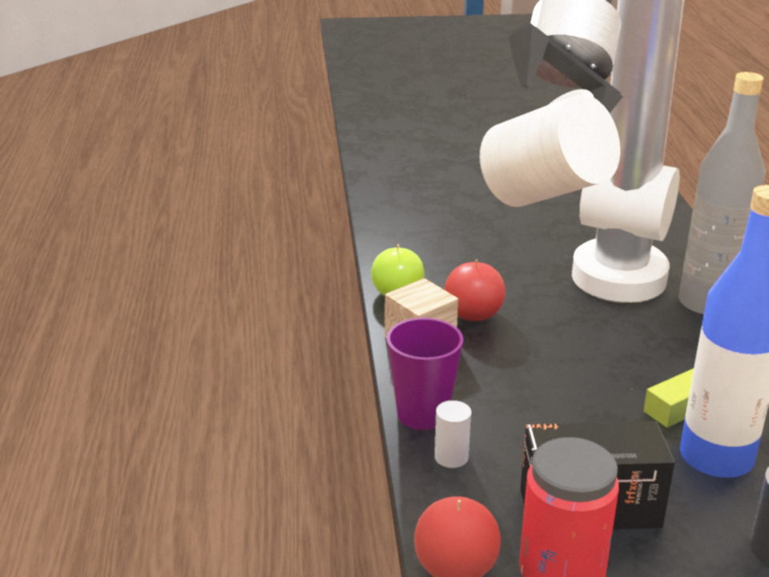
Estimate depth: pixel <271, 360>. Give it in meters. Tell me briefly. The picture puts pixel <271, 360> at a depth of 2.44 metres.
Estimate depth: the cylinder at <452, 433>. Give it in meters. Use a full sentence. The picture puts the cylinder at <452, 433> at a depth of 1.08 metres.
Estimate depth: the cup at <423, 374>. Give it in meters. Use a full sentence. The picture puts the cup at <423, 374> at a depth of 1.11 metres.
